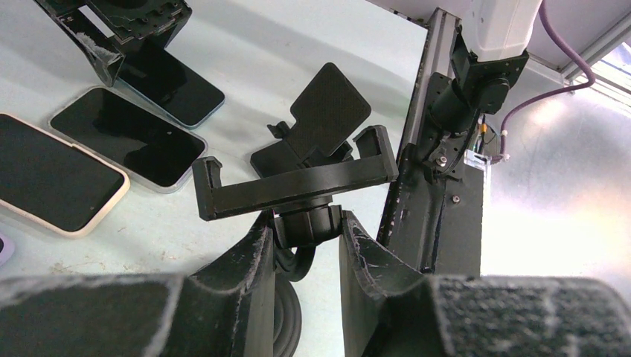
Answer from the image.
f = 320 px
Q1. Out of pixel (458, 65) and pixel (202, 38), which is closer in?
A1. pixel (458, 65)

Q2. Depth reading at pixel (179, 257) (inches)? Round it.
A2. 12 inches

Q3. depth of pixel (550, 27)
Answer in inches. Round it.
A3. 14 inches

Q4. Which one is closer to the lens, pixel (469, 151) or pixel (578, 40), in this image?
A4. pixel (469, 151)

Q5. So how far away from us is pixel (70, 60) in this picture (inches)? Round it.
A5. 15 inches

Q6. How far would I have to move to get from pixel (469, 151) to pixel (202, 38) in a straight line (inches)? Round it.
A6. 17 inches

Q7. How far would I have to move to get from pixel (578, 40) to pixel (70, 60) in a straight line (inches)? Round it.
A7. 34 inches

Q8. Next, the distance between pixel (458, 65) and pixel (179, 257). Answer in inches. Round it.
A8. 15 inches

